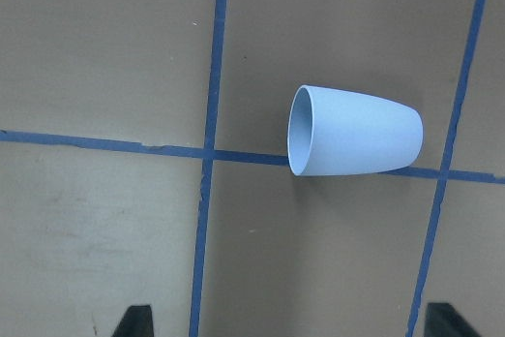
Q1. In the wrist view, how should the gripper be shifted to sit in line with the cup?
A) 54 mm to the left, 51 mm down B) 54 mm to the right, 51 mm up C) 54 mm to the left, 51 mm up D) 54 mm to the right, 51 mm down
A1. B)

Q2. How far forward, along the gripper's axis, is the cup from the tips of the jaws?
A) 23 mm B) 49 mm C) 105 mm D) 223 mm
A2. D)

